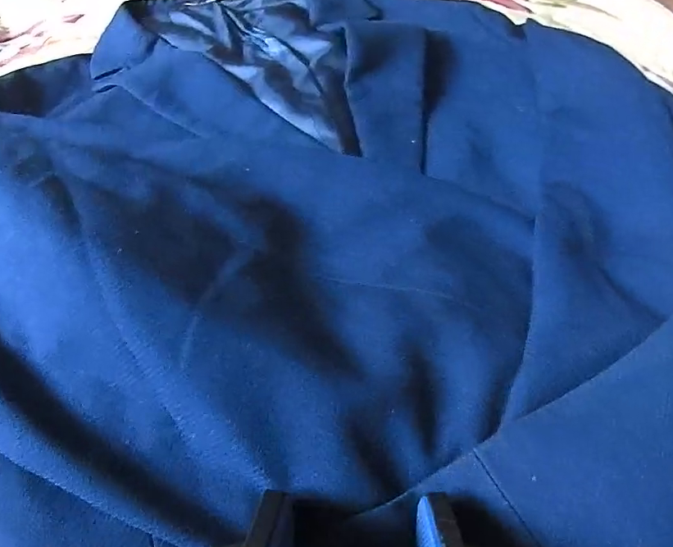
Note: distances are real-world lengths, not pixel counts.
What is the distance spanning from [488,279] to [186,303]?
0.094 metres

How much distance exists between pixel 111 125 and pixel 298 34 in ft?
0.404

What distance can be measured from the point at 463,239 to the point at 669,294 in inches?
3.09

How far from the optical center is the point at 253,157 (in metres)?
0.204

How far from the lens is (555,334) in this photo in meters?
0.141

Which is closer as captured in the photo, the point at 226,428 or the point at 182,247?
the point at 226,428

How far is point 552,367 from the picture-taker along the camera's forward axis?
13.3 cm

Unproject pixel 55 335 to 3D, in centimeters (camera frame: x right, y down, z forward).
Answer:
(-8.4, 1.5, 13.5)

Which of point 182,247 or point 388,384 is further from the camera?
point 182,247

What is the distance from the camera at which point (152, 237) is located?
15.5 centimetres

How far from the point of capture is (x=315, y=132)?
0.219 metres

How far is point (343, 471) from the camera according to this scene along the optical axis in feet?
0.371

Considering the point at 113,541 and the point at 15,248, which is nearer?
the point at 113,541

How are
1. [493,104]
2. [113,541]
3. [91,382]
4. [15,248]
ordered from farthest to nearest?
1. [493,104]
2. [15,248]
3. [91,382]
4. [113,541]

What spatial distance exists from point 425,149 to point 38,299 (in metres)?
0.166

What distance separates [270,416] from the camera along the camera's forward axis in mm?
120

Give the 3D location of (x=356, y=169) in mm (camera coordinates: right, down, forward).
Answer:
(8, -42, 199)

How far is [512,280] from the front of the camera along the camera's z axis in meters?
0.162

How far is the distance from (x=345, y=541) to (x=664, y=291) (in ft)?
0.459

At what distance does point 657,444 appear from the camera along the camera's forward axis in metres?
0.108

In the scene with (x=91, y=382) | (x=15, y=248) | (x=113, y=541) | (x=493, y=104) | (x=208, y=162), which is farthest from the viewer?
(x=493, y=104)

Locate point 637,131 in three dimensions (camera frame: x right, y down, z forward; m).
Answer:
(0.142, -0.077, 0.210)

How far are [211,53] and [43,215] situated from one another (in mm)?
166
